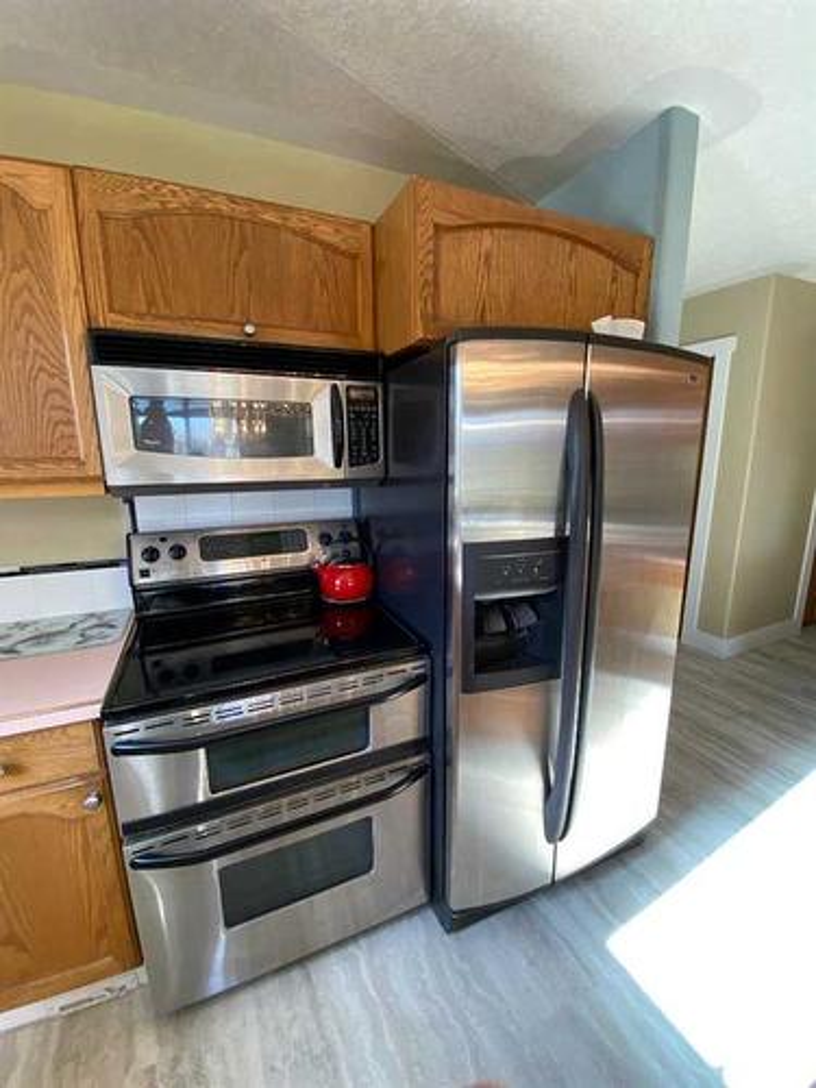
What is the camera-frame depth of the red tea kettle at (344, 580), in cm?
169.4
